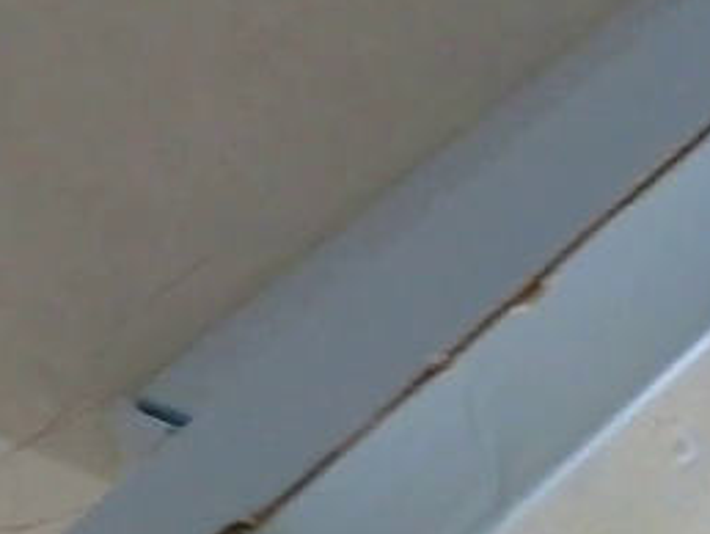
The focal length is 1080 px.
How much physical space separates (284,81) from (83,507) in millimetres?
108

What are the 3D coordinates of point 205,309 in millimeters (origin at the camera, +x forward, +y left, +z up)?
(247, 35, -10)

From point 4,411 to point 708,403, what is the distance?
16.7 centimetres

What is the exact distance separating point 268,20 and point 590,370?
0.538 feet

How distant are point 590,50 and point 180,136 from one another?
105 mm

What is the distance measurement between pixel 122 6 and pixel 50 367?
0.09 metres

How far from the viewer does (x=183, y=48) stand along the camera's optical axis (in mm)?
250

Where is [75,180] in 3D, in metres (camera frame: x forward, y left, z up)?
(0.242, 0.064, 0.020)

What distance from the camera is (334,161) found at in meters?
0.26

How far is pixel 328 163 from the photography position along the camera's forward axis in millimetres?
256

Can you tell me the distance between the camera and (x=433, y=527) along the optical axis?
0.11m

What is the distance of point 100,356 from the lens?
9.47 inches

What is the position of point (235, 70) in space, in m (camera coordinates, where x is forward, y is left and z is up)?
(0.253, 0.028, 0.047)

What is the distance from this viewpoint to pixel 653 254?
0.379 feet

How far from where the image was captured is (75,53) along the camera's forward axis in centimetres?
24.5

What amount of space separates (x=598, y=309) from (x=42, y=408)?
15.7 centimetres

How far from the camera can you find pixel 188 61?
0.822 feet

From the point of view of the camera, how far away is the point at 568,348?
11.3cm
